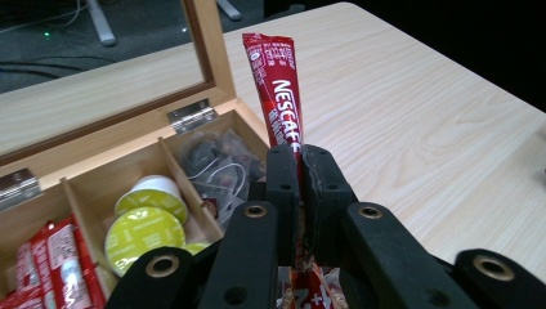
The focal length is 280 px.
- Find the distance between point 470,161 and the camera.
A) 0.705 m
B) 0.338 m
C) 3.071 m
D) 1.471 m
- B
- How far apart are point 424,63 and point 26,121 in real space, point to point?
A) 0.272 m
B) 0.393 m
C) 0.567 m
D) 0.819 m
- C
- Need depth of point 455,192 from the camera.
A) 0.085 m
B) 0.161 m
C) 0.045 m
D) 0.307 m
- D
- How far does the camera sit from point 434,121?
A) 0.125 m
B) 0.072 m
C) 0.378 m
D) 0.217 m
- C
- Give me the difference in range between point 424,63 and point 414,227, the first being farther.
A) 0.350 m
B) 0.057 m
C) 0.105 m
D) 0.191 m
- D
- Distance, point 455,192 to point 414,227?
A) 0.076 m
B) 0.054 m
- A
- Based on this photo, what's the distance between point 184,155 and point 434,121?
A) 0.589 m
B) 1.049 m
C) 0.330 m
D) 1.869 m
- C
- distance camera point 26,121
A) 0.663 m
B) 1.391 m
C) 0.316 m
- C
